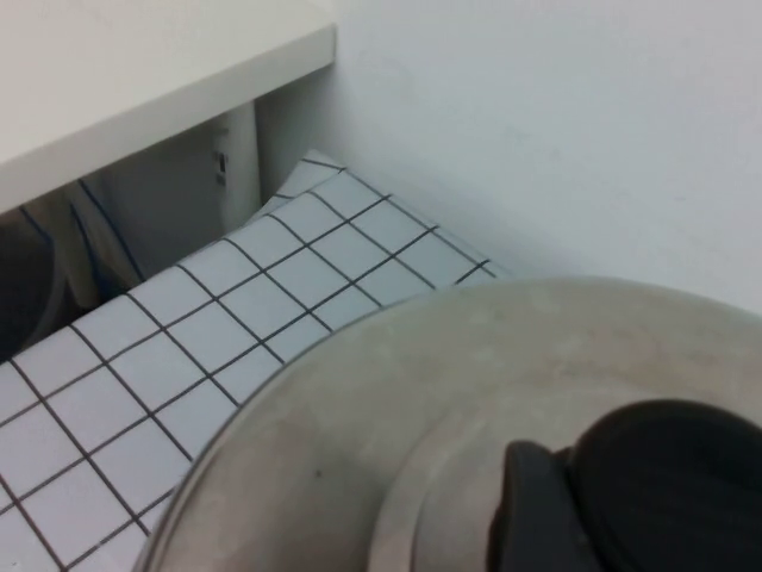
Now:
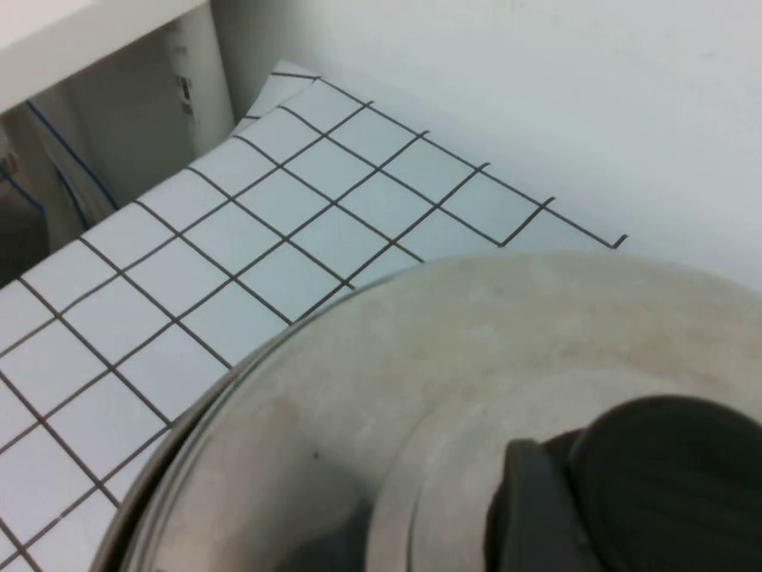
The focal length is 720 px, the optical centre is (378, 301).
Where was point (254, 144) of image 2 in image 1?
[285, 223]
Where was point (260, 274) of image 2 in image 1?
[285, 341]
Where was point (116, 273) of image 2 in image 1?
[158, 329]
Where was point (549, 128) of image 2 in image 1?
[544, 237]
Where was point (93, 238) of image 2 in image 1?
[139, 295]
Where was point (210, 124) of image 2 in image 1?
[239, 197]
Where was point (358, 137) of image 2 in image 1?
[376, 226]
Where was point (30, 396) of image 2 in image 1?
[77, 433]
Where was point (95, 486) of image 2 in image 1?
[132, 519]
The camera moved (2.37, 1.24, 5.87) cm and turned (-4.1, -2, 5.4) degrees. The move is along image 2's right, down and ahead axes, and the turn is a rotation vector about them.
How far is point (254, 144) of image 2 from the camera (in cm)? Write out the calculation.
In image 1: (285, 223)
Lens distortion: small
Corrected for the turn = (285, 223) rotated by (4.1, 2, -5.4) degrees = (300, 179)
Parallax in x = 300 − 254 = 46 px
Pixels from centre = 300 − 378 = -78 px
Depth = (focal length × move right − pixels from centre × move ahead) ÷ parallax = (720 × 2.37 − (-78) × 5.87) ÷ 46 = (1706.4 − (-457.86)) ÷ 46 = 2164.26 ÷ 46 = 47.0 cm
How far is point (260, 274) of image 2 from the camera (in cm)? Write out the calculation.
In image 1: (285, 341)
Lens distortion: small
Corrected for the turn = (285, 341) rotated by (4.1, 2, -5.4) degrees = (312, 297)
Parallax in x = 312 − 260 = 52 px
Pixels from centre = 312 − 378 = -66 px
Depth = (focal length × move right − pixels from centre × move ahead) ÷ parallax = (720 × 2.37 − (-66) × 5.87) ÷ 52 = (1706.4 − (-387.42)) ÷ 52 = 2093.82 ÷ 52 = 40.3 cm
